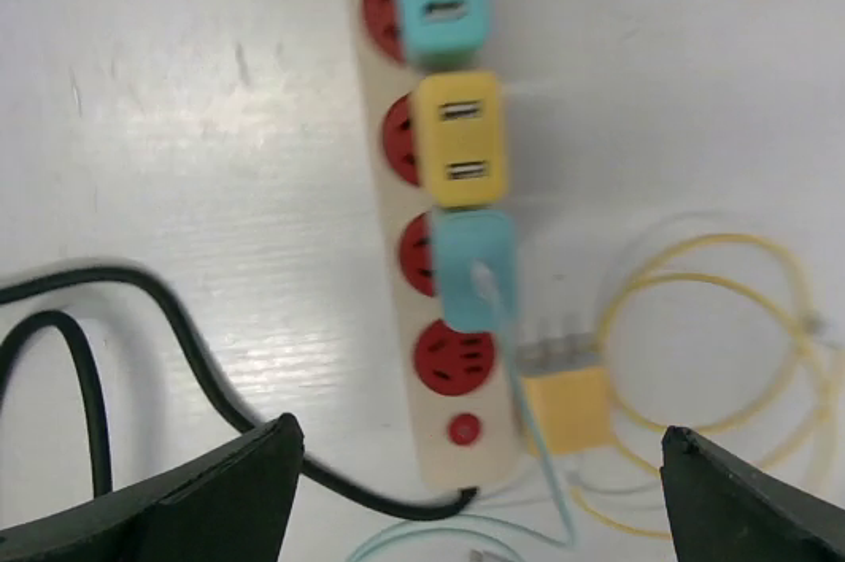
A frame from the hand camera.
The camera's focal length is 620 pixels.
[request] How does the yellow plug @ (456, 105) compare with the cream power strip in distance from the camera? Answer closer or farther.
[reply] Closer
[request] Which way should the gripper move sideways to get away from the cream power strip, left or right?
[reply] Right
[request] If the gripper stays put, does the yellow plug @ (456, 105) need to shift left to align with it? Answer yes or no.
[reply] No
[request] Which vertical direction in the frame gets the yellow plug @ (456, 105) over to the cream power strip?
[reply] Down
